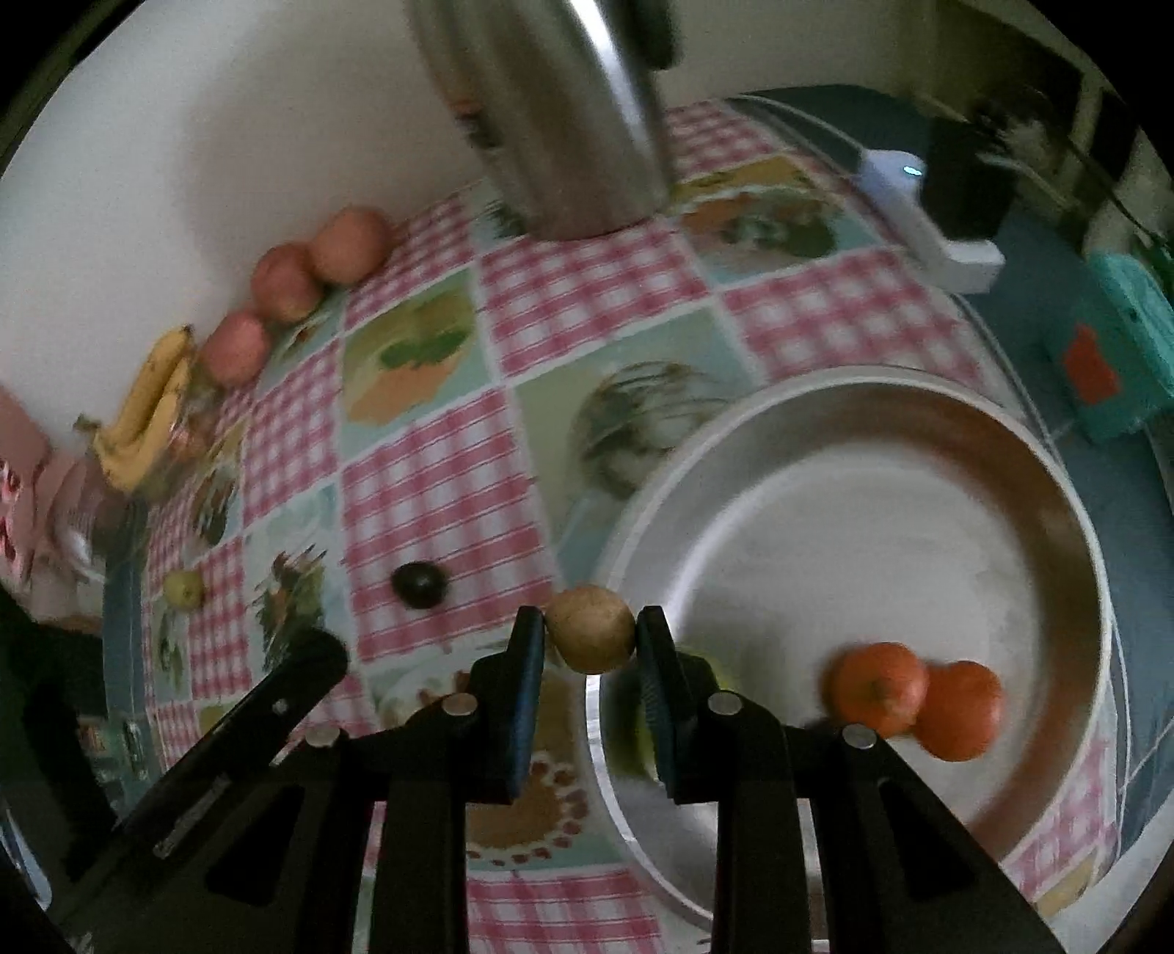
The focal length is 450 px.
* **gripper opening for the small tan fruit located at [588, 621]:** 0.9 in
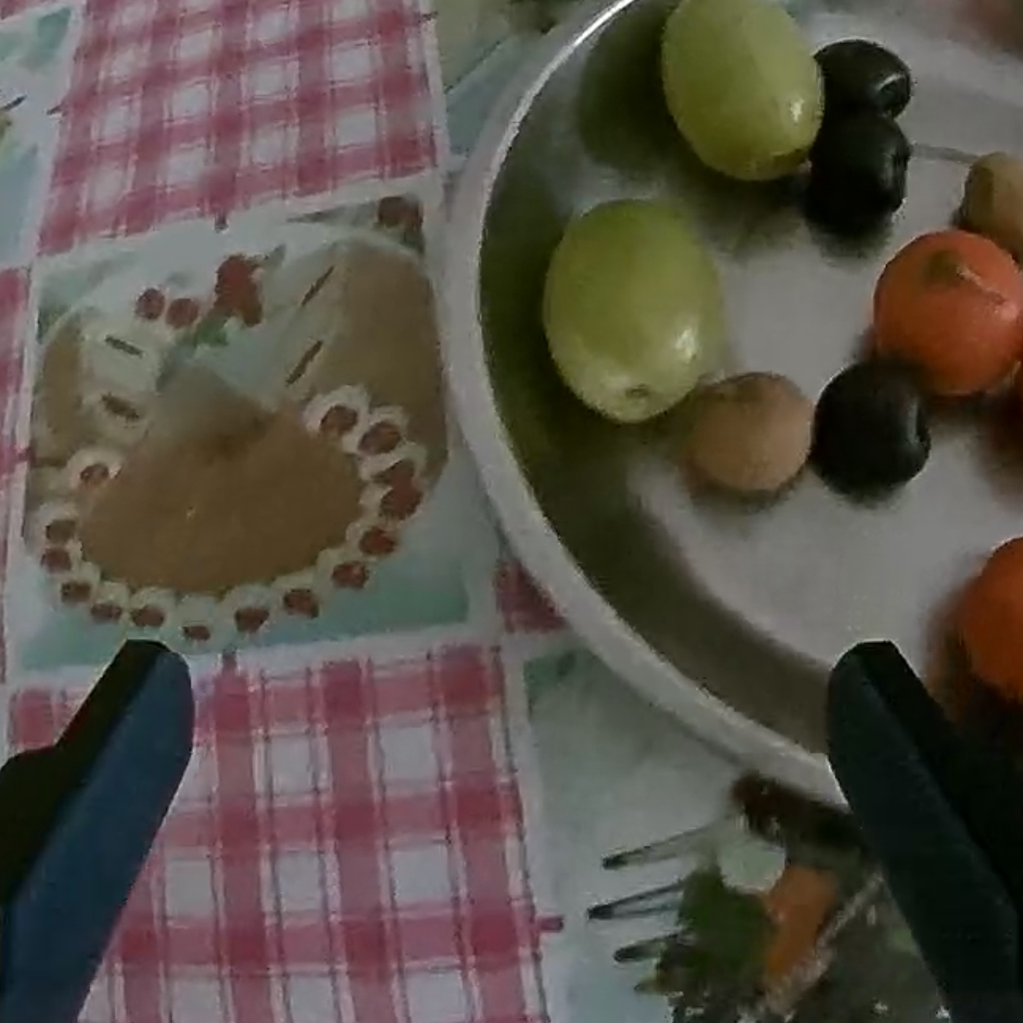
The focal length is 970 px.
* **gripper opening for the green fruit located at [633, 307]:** 1.5 in
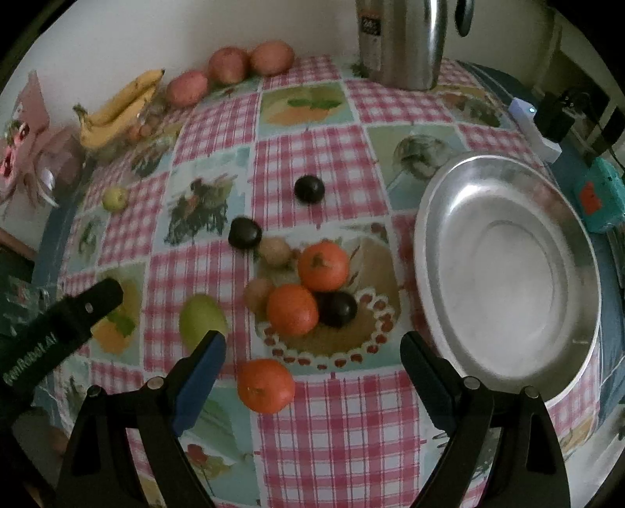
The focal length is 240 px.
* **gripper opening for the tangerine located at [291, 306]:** 1.3 in
